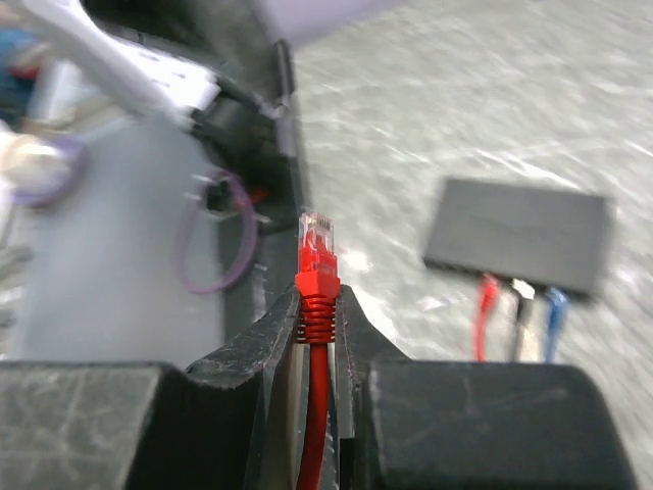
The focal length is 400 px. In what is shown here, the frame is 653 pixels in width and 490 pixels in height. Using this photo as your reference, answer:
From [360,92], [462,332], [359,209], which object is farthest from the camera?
[360,92]

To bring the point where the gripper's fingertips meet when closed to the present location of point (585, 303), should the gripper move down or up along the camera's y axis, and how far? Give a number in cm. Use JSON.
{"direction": "down", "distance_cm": 3.7}

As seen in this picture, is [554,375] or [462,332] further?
[462,332]

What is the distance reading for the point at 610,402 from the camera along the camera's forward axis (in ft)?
1.06

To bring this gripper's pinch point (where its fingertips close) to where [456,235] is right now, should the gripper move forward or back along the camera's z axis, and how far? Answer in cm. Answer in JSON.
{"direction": "forward", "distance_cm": 26.0}

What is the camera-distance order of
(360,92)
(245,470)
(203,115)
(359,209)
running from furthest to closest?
1. (360,92)
2. (359,209)
3. (203,115)
4. (245,470)

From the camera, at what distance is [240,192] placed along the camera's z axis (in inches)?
22.03

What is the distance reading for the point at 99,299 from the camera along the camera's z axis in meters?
0.58

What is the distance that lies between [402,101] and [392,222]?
190 mm

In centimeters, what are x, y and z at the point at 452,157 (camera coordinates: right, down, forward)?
(14.2, -10.3, 48.2)

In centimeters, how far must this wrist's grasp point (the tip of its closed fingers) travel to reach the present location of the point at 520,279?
28.4

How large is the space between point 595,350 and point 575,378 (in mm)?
382

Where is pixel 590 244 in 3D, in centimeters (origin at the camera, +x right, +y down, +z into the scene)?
(23.2, 0.1, 36.1)

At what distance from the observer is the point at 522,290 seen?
386 mm

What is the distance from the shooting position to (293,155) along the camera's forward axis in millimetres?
576

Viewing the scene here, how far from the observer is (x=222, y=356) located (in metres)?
0.08

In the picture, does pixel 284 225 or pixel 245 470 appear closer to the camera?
pixel 245 470

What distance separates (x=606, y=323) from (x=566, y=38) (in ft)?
1.20

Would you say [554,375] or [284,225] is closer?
[554,375]

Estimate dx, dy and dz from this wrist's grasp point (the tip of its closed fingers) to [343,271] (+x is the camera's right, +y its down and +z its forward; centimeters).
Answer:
(1.6, 1.4, 31.7)

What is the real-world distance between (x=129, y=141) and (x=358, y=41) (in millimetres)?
454

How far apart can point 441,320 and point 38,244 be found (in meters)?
0.70

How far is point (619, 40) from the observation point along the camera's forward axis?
0.47 m

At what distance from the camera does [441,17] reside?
1.966 ft

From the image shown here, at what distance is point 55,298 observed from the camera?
2.040 ft

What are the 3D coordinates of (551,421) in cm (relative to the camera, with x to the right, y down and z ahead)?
(1.7, 1.4, 3.1)
